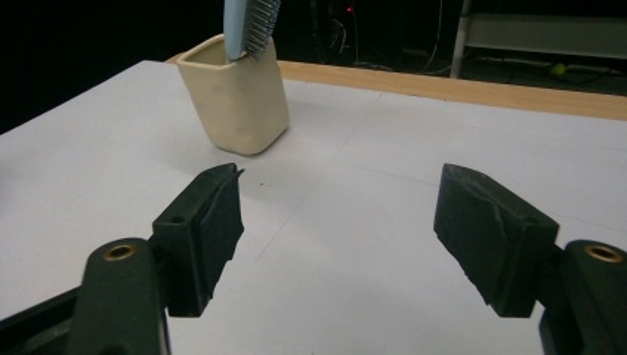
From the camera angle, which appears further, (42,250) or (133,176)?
(133,176)

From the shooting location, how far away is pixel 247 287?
242 millimetres

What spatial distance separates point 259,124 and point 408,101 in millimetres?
192

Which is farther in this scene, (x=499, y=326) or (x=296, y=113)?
(x=296, y=113)

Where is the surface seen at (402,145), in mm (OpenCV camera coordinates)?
(95, -33, 340)

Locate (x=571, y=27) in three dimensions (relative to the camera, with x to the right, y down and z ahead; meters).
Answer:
(1.040, -0.603, 1.284)

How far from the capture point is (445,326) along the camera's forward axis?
20.3 cm

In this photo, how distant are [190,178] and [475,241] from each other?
32.0 cm

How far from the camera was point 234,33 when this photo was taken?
0.268 m

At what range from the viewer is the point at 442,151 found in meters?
0.323

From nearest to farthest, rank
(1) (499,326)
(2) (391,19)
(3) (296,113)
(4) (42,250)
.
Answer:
(1) (499,326), (4) (42,250), (3) (296,113), (2) (391,19)

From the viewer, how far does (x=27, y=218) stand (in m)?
0.337

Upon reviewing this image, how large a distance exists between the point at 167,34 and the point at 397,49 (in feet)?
3.787

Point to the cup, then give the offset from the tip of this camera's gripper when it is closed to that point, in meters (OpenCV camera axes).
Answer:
[237, 101], offset (-0.081, -0.079, 0.196)

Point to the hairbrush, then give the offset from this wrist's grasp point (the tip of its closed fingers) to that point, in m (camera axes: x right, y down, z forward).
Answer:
(249, 22), offset (-0.061, -0.134, 0.152)

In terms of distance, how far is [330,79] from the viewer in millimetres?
521

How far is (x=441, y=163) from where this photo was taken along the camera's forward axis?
0.311 metres

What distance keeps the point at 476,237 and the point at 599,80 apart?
2.110m

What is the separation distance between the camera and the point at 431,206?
0.275 m
